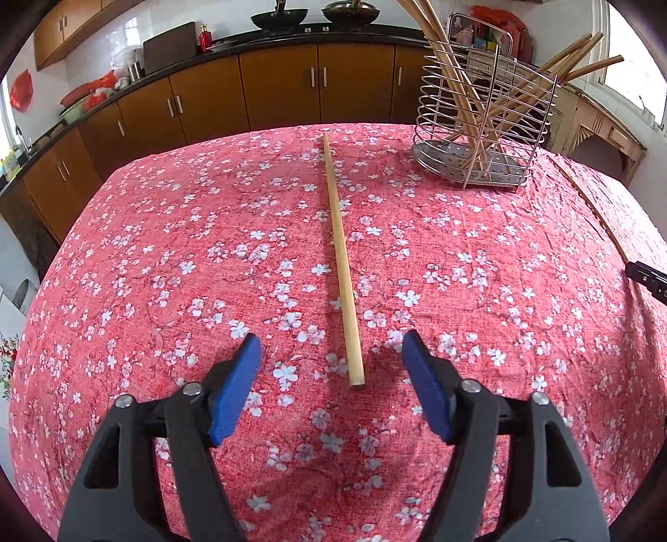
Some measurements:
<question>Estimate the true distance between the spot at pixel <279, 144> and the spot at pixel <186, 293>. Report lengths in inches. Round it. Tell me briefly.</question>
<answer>~8 in</answer>
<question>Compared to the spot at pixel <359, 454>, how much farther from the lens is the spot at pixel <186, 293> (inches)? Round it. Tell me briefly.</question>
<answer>Around 2 in deeper.</answer>
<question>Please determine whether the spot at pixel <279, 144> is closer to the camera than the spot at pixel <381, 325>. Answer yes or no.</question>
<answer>no</answer>
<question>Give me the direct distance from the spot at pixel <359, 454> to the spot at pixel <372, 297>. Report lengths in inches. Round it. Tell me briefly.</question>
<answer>Best guess: 3 in.</answer>
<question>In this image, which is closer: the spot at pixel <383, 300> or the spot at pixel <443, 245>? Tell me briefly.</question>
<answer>It's the spot at pixel <383, 300>.</answer>
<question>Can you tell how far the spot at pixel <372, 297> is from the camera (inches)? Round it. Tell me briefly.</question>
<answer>The depth is 5 in.</answer>
